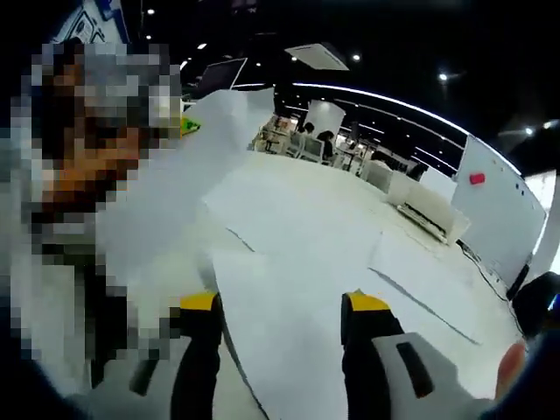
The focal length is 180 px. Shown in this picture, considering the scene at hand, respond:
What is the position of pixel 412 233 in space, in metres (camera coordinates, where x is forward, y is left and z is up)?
(0.444, -0.393, -0.062)

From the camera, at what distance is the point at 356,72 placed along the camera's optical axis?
2.82 metres

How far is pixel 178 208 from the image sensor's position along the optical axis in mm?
199

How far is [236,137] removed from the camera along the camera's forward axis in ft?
0.66

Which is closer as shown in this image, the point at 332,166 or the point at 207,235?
the point at 207,235

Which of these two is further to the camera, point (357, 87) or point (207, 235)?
point (357, 87)

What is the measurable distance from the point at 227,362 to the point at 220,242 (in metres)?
0.12

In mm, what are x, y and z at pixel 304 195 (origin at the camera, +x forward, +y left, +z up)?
(388, -50, 36)

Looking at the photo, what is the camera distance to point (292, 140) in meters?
3.80

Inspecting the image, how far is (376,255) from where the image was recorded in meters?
0.26

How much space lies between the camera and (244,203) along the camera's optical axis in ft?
0.88

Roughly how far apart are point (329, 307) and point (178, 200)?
213mm

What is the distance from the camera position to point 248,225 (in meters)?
0.22

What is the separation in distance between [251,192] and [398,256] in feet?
0.94

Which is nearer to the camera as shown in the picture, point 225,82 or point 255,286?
point 255,286

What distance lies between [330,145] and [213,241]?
3351 millimetres

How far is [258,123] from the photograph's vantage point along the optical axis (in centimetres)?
20.3

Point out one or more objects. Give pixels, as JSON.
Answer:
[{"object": "held sheet", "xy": [202, 149]}, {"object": "whiteboard", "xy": [503, 236]}]
